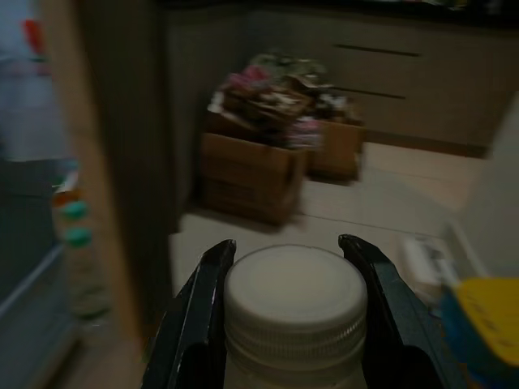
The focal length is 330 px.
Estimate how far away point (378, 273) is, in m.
0.081
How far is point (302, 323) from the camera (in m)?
0.067
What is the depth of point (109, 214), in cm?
40.3
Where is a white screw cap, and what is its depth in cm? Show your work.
Position in the image: (293, 300)
Opposite edges: (225, 310), (365, 310)
Apparent span = 365 - 225 = 140 px
True span: about 3.1 cm
Depth = focal length * true span / apparent span = 330 * 3.1 / 140 = 7.3 cm
